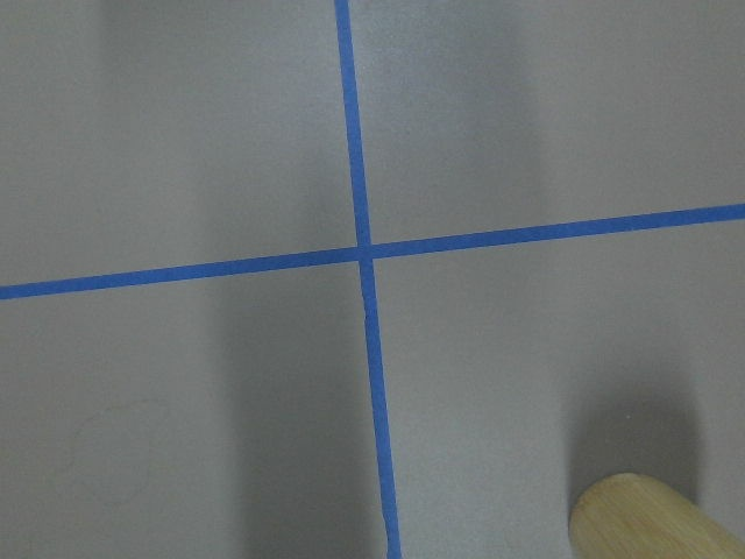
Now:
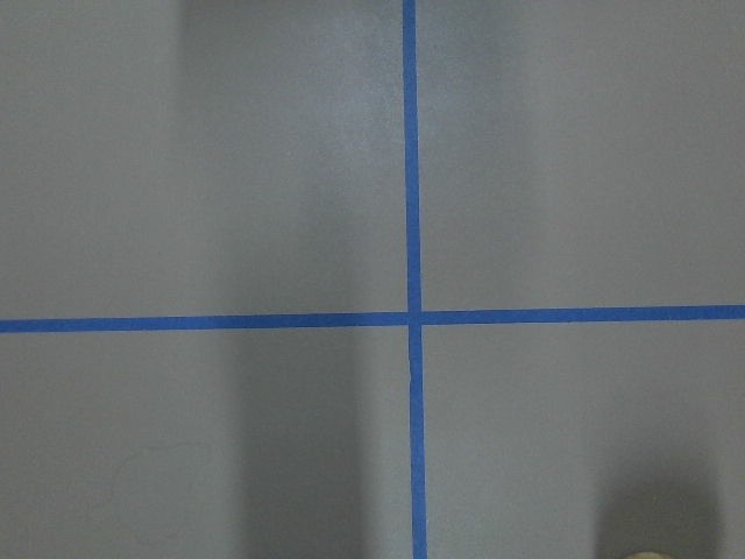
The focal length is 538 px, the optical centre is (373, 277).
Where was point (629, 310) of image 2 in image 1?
[588, 223]
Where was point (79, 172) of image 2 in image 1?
[10, 134]
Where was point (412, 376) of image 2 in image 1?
[367, 313]
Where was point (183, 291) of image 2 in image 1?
[125, 246]
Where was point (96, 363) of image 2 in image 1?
[44, 328]
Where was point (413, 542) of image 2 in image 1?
[380, 481]
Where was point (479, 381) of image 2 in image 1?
[436, 311]
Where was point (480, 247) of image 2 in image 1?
[427, 172]
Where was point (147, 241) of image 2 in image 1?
[84, 198]
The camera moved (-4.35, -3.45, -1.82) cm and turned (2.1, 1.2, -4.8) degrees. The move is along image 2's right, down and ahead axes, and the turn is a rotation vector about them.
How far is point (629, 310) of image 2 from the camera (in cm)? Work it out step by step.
Match in image 1: (588, 223)
Lens distortion: small
Corrected for the turn = (588, 223) rotated by (-2.1, -1.2, 4.8) degrees = (577, 261)
Parallax in x = 577 − 629 = -52 px
Pixels from centre = 577 − 373 = 204 px
Depth = (focal length × move right − pixels from centre × move ahead) / parallax = (538 × (-4.35) − 204 × (-1.82)) / (-52) = (-2340.3 − (-371.28)) / (-52) = -1969.02 / (-52) = 37.9 cm
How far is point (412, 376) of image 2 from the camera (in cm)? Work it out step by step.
Match in image 1: (367, 313)
Lens distortion: small
Corrected for the turn = (367, 313) rotated by (-2.1, -1.2, 4.8) degrees = (352, 332)
Parallax in x = 352 − 412 = -60 px
Pixels from centre = 352 − 373 = -21 px
Depth = (focal length × move right − pixels from centre × move ahead) / parallax = (538 × (-4.35) − (-21) × (-1.82)) / (-60) = (-2340.3 − 38.22) / (-60) = -2378.52 / (-60) = 39.6 cm
